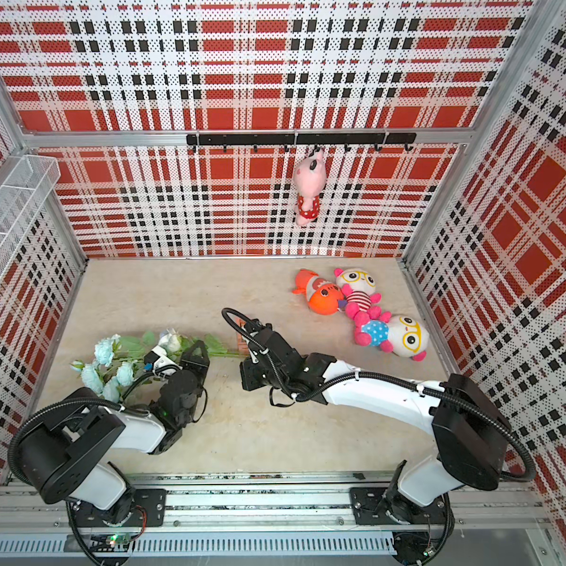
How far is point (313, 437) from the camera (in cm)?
85.5
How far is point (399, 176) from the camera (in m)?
1.03
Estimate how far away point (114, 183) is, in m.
1.04
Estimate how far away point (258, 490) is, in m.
0.78
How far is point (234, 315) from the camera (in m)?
0.72
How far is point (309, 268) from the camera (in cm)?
122.7
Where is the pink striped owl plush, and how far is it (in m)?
(359, 287), 1.064 m
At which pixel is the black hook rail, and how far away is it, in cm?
(378, 139), 90.0 cm
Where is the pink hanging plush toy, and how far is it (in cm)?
(310, 172), 91.6 cm
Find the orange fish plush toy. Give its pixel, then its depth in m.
(323, 297), 1.013 m
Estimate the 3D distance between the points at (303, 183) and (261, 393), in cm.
57.3
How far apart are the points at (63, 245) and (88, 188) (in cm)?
23.2
